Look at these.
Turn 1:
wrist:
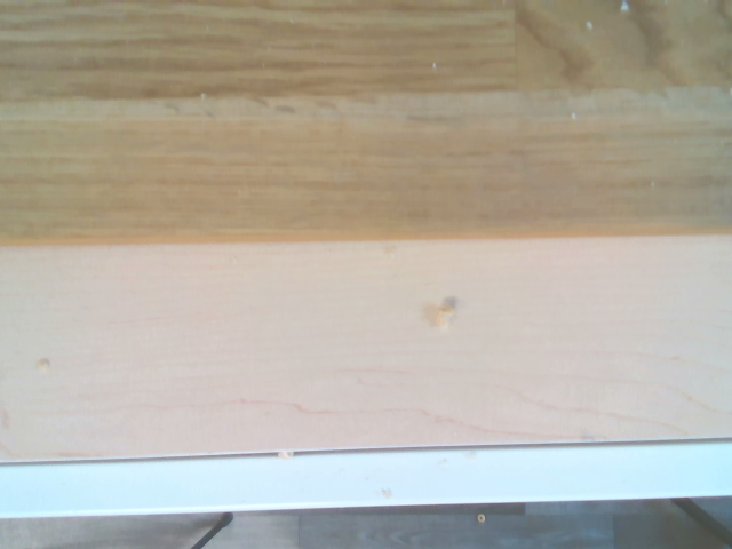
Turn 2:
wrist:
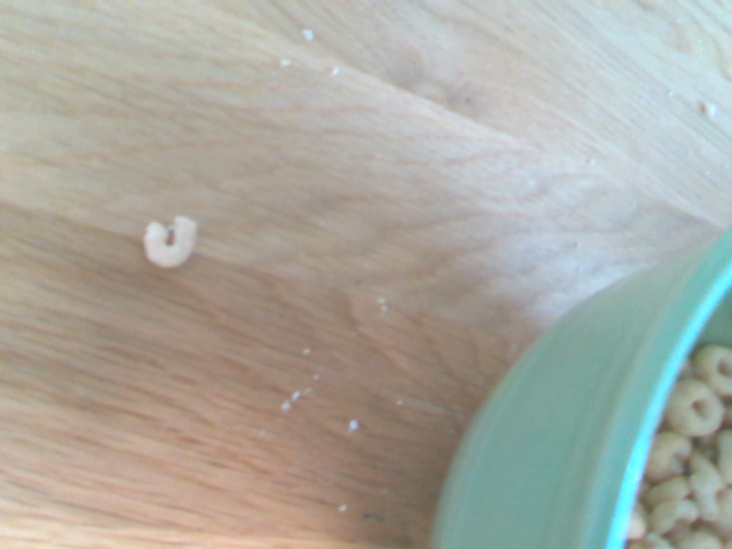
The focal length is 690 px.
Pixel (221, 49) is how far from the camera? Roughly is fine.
134 millimetres
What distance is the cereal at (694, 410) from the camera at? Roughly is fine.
150 millimetres
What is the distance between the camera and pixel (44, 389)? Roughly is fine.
112 millimetres
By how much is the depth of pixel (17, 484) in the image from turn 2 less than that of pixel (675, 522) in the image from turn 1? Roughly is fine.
813 millimetres
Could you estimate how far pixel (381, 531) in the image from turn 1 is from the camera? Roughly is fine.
925 millimetres
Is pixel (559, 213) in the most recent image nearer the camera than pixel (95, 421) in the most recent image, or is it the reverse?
pixel (95, 421) in the most recent image
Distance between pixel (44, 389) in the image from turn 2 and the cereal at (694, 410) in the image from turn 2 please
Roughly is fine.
128 millimetres
